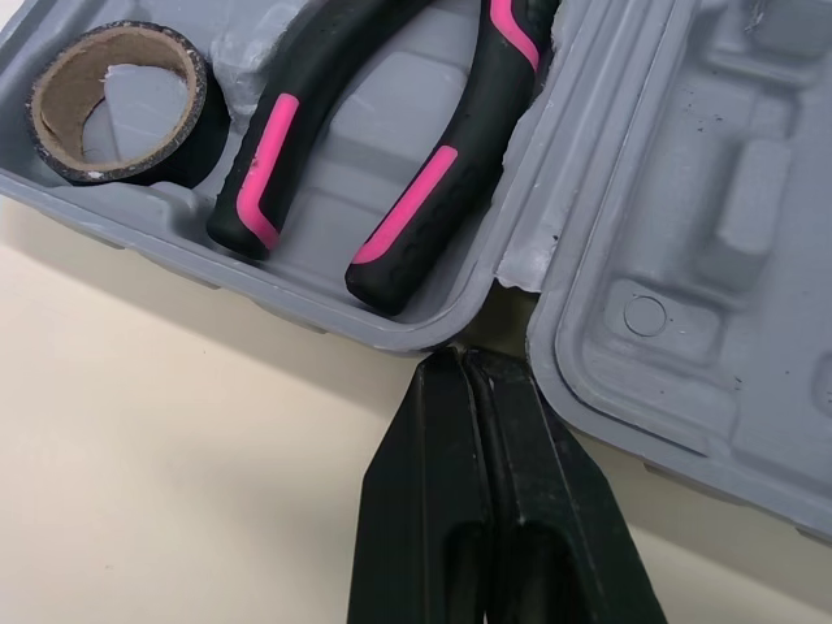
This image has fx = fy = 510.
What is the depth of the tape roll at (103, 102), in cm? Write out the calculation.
True size ~ 4.2 cm
Edges: (27, 102), (224, 104)
Size in the image = sqrt((224 - 27)**2 + (104 - 102)**2) = 197 px
Depth = focal length * true size / size in the image = 510 * 4.2 / 197 = 10.9 cm
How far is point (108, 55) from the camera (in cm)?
11.6
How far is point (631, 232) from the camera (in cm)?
9.8
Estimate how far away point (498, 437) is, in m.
0.070
